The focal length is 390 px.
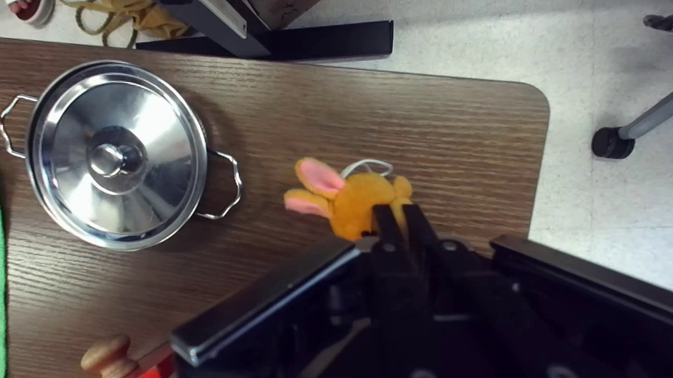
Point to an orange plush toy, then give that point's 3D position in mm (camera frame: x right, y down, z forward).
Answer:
[362,201], at (12, 6, 174)

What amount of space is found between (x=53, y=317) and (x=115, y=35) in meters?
1.008

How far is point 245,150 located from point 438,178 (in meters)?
0.115

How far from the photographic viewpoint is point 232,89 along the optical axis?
0.230 meters

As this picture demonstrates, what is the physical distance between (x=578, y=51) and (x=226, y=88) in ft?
2.868

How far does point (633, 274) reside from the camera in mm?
848

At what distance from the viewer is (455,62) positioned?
2.852 feet

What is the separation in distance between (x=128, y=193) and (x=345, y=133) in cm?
12.4

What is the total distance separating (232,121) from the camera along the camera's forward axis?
0.232 meters

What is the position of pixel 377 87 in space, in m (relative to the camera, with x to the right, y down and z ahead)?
(0.024, -0.058, 0.219)

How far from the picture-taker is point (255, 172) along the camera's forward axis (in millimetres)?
233

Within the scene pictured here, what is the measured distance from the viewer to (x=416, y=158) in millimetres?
220

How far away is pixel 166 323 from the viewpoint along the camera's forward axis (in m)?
0.249

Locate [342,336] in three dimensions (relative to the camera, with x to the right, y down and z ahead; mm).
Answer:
(2, 46, 121)

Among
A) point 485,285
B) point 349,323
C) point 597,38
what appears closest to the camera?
point 485,285

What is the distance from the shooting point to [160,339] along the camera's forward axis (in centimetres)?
25.1

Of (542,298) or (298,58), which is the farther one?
(298,58)

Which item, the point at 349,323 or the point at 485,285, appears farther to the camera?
the point at 349,323
